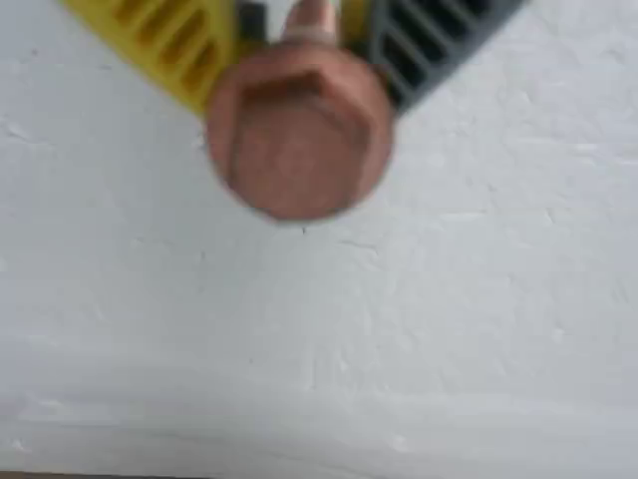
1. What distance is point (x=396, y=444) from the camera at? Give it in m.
0.203 metres
